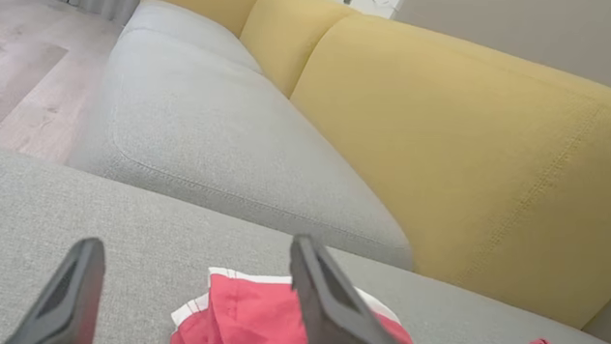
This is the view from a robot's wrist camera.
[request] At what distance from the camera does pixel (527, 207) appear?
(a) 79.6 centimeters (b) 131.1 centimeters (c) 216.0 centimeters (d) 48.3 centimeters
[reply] a
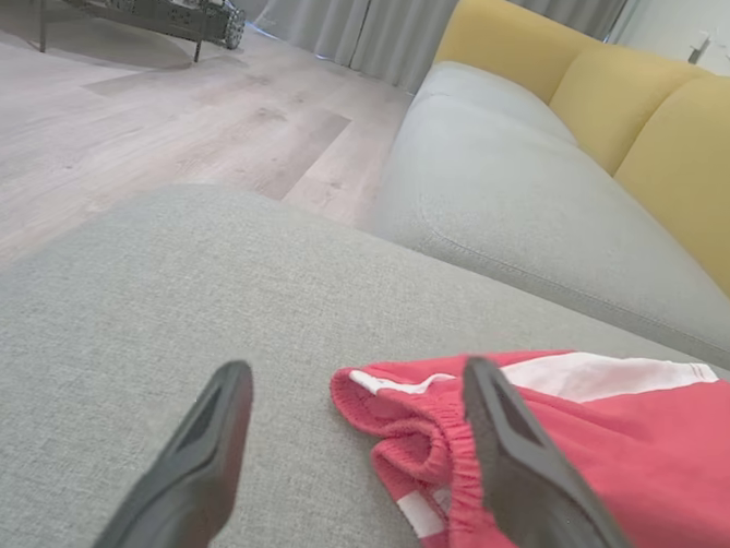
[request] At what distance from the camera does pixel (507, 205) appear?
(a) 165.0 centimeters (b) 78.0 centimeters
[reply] b
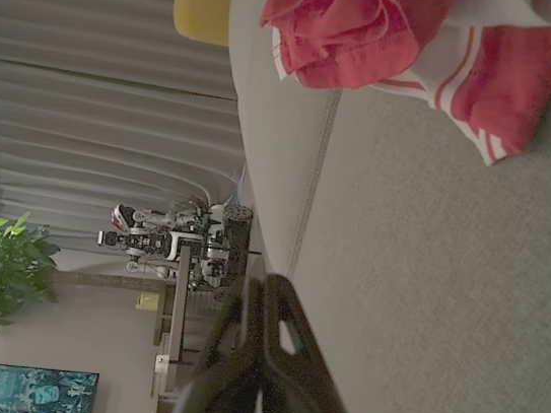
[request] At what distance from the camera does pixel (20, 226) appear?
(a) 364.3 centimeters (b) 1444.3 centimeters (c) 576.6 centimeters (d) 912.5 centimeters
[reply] a
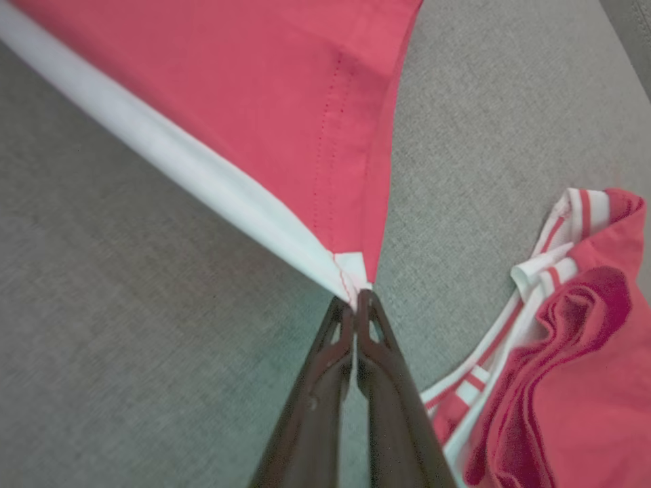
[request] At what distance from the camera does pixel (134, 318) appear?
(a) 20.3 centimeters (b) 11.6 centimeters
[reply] b
